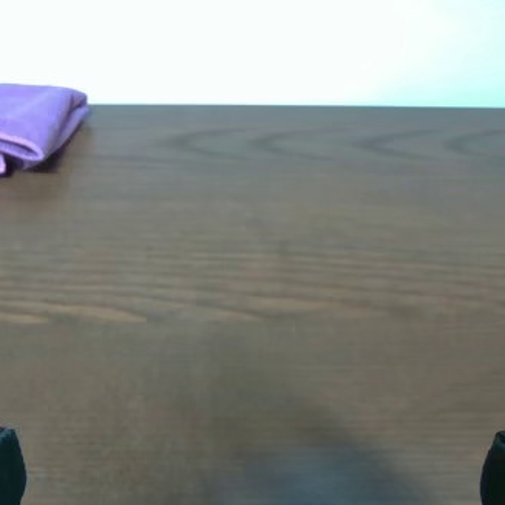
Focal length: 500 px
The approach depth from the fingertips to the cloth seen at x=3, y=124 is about 15 in.
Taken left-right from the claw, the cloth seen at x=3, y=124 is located 9 in left.
